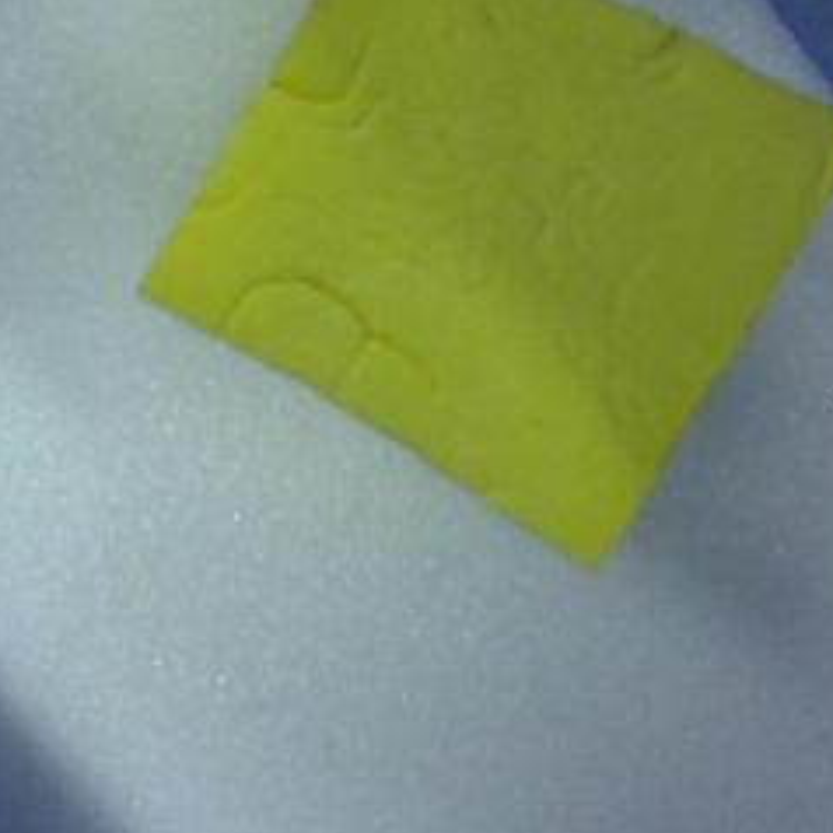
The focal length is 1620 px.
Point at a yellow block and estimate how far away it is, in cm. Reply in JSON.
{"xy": [505, 260], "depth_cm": 18.3}
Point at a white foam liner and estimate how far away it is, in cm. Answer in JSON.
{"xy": [239, 768], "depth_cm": 25.0}
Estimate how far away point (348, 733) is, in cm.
24.9
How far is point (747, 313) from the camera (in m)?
0.181
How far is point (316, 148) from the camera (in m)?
0.185
